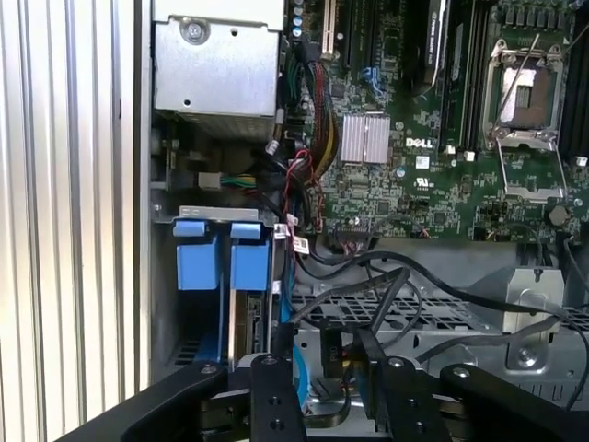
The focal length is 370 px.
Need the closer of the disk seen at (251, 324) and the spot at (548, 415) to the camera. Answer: The spot at (548, 415)
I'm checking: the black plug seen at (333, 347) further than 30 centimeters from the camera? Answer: No
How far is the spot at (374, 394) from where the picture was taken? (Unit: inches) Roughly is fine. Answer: Approximately 5 inches
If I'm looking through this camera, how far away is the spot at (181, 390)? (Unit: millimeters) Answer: Approximately 101 millimeters
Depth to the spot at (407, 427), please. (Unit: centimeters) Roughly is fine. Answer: Approximately 8 centimeters
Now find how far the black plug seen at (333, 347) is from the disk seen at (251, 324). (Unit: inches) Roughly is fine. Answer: Approximately 3 inches
